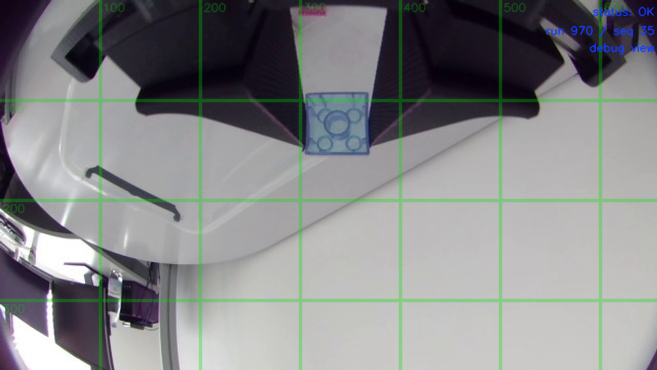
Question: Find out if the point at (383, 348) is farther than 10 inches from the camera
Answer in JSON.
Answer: {"estimate": true}

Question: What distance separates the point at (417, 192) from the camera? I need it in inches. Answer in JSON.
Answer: {"estimate_in": 19.1}

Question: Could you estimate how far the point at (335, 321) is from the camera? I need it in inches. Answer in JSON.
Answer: {"estimate_in": 19.4}

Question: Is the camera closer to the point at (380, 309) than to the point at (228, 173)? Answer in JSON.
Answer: {"estimate": false}

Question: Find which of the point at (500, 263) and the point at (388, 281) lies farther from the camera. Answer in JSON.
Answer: {"estimate": "point at (388, 281)"}

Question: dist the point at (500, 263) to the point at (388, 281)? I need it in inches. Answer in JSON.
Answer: {"estimate_in": 9.0}

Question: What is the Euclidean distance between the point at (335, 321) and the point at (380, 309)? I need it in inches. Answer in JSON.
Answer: {"estimate_in": 4.7}

